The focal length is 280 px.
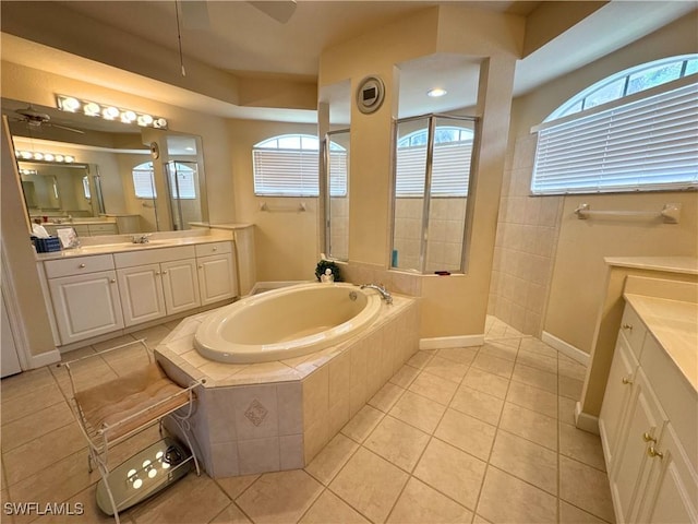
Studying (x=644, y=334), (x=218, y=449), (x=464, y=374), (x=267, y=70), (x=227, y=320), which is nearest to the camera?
(x=644, y=334)

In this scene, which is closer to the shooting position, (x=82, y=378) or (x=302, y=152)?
(x=82, y=378)

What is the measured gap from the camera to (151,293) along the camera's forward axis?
2.68 m

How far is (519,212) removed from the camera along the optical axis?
9.09ft

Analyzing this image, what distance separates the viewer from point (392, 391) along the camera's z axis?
1941 mm

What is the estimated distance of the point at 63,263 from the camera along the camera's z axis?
2.17m

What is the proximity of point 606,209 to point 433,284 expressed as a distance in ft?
4.43

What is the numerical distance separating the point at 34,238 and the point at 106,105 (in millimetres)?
1361

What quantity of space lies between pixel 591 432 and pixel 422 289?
130 cm

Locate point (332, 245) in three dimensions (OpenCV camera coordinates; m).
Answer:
(-0.18, -0.18, 2.97)

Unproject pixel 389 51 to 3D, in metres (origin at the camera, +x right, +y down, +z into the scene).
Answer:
(0.31, -1.58, 2.11)

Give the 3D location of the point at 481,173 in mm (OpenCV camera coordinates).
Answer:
(1036, -695, 2189)

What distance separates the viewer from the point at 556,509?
3.95 ft

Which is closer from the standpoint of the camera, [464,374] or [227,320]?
[227,320]

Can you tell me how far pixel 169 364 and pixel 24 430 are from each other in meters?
1.05

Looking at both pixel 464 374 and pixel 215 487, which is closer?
pixel 215 487

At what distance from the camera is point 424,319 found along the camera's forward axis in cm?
242

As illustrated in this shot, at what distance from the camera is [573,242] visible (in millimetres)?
2305

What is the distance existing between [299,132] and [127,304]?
9.18 feet

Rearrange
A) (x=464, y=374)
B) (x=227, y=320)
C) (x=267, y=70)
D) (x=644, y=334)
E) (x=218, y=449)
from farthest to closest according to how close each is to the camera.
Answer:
1. (x=267, y=70)
2. (x=464, y=374)
3. (x=227, y=320)
4. (x=218, y=449)
5. (x=644, y=334)

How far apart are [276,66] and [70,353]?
3.15 metres

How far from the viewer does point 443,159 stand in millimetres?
2641

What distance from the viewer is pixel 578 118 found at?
7.14 ft
